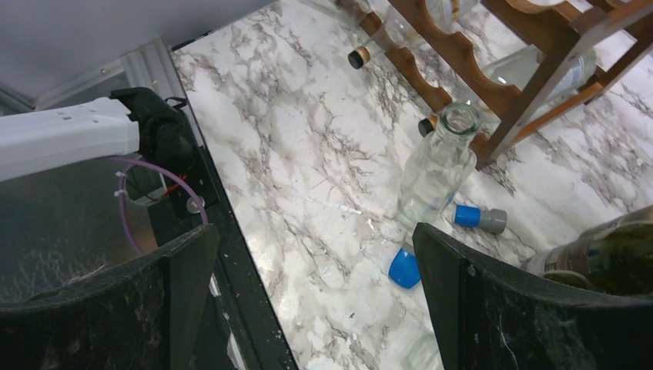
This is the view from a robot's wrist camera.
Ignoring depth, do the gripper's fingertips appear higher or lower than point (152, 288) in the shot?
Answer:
Higher.
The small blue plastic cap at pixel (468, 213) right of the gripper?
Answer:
Yes.
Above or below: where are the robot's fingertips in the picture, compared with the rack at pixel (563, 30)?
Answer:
Below.
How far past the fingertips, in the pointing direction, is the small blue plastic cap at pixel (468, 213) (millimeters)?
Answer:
180 millimeters.
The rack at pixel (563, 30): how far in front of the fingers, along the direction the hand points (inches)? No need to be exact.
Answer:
7 inches.
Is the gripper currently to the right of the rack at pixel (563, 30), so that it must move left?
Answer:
No.
